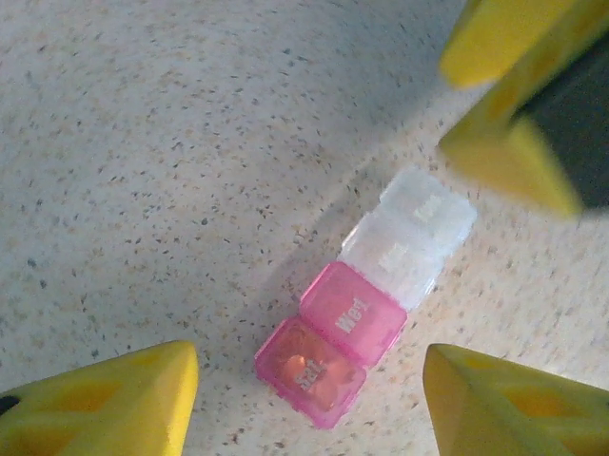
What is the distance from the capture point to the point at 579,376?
0.558ft

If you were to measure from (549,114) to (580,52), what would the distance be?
12mm

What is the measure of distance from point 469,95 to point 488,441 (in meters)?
0.198

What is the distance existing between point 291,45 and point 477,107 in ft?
0.468

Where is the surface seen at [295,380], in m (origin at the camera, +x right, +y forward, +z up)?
(-0.003, 0.141, -0.058)

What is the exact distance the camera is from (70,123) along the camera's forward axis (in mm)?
190

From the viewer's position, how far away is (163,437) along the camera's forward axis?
7.6 cm

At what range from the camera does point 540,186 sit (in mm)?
92

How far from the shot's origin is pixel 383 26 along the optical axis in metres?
0.222

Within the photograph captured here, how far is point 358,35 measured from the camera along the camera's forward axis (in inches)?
8.60

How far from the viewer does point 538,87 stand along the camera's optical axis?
0.080m

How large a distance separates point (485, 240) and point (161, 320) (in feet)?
0.529

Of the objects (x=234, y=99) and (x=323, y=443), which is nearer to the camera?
(x=323, y=443)

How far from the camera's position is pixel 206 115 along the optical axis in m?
0.196

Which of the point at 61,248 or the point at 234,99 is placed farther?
the point at 234,99

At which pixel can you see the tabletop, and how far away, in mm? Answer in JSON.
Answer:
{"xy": [143, 142], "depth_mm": 189}

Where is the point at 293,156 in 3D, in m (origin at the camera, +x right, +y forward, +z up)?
(-0.006, 0.193, 0.037)

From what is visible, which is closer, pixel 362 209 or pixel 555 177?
pixel 555 177
